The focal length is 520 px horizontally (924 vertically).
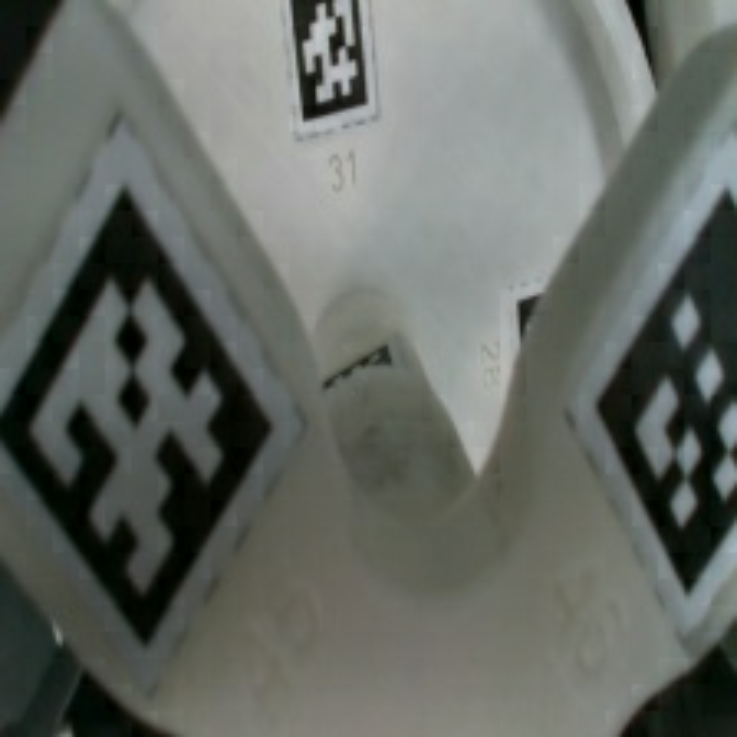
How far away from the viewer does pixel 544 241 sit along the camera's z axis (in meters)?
0.17

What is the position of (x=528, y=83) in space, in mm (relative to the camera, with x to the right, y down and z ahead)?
(48, -49, 163)

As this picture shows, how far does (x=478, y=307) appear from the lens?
17.1 cm

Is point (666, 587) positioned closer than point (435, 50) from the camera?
Yes

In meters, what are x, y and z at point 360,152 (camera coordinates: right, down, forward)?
(-0.004, -0.036, 0.160)

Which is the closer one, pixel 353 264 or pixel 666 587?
pixel 666 587

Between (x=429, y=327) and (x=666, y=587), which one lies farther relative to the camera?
(x=429, y=327)

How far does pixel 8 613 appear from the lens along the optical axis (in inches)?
6.74

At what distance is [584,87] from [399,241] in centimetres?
6.4

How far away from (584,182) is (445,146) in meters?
0.05

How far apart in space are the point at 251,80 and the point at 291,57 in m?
0.01

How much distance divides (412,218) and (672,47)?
83 millimetres

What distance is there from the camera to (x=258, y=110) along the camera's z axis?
0.510 ft

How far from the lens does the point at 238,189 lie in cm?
15.8

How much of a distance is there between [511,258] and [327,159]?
0.06 metres

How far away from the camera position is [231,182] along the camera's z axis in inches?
6.19

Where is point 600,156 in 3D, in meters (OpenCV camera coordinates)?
(0.073, -0.037, 0.168)

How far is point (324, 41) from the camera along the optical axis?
155 mm

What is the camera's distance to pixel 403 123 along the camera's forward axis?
160mm

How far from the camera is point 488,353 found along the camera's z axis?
0.568 feet

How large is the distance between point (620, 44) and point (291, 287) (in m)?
0.11
